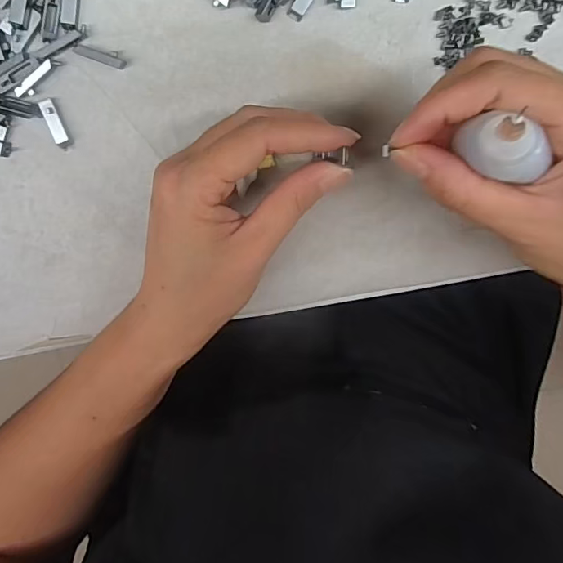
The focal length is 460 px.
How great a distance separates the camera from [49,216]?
0.742 feet

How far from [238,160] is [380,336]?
0.685 ft

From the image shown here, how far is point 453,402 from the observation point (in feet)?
1.011

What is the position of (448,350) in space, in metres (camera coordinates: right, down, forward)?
(0.113, 0.041, 0.355)

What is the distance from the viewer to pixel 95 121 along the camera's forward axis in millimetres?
211

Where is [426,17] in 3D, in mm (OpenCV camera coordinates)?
(69, -127, 208)

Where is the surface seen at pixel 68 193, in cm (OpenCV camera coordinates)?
(-10.9, -4.6, 22.2)

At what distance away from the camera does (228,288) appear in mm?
190

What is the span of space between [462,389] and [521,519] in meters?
0.119

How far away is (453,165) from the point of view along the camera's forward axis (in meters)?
0.167

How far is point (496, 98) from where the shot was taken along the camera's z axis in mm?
153

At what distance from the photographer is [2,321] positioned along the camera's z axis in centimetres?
24.6

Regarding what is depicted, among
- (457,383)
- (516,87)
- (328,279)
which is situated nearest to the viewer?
(516,87)

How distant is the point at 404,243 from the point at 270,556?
0.147 metres

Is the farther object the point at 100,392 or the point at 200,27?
the point at 100,392

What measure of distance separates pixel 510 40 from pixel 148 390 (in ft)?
0.775

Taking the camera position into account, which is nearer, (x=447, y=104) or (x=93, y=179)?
(x=447, y=104)

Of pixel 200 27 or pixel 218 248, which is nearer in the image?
pixel 218 248

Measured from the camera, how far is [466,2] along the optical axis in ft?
0.675

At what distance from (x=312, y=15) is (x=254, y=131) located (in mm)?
85

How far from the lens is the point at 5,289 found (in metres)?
0.240

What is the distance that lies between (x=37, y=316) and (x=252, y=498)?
0.142 meters

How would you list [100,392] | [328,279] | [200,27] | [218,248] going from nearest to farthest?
[218,248], [200,27], [100,392], [328,279]
